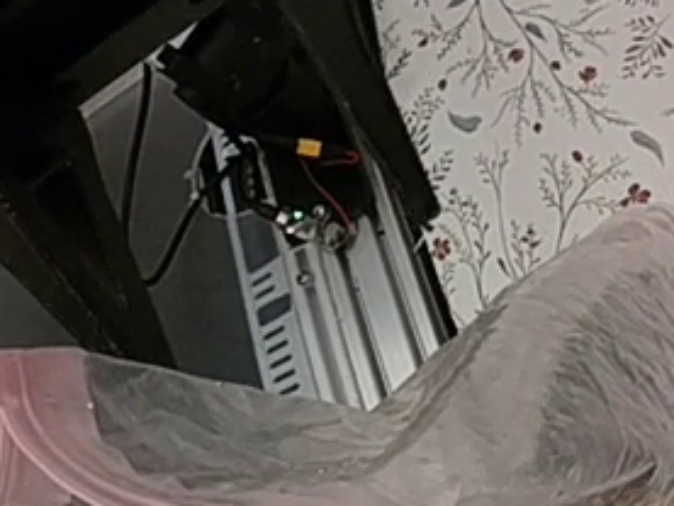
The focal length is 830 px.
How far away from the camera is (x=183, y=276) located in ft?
2.100

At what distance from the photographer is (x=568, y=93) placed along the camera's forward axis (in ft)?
1.703

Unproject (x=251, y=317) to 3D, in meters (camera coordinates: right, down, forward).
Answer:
(-0.061, 0.046, 0.591)

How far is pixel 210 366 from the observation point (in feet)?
1.952

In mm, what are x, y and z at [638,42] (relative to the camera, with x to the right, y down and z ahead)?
(197, -135, 504)

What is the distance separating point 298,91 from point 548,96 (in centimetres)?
17.2

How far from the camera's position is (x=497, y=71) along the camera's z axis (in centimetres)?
55.5

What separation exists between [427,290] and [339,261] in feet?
0.235

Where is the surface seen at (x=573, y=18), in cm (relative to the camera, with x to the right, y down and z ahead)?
(16.2, -16.0, 53.8)

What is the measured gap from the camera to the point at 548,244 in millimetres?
492

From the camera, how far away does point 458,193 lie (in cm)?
53.8

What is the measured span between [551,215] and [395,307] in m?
0.116

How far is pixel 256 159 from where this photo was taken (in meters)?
0.634

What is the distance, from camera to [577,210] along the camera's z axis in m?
0.488

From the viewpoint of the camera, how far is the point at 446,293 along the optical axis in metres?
0.518

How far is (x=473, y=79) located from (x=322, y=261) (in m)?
0.165
